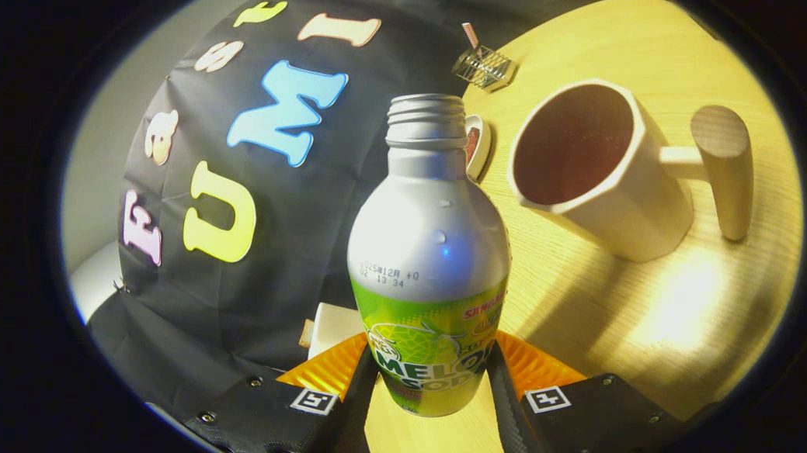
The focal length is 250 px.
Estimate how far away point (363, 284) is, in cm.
8.2
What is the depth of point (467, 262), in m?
0.08
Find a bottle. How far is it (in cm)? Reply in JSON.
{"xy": [427, 251], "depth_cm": 7.4}
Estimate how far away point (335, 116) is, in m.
0.60
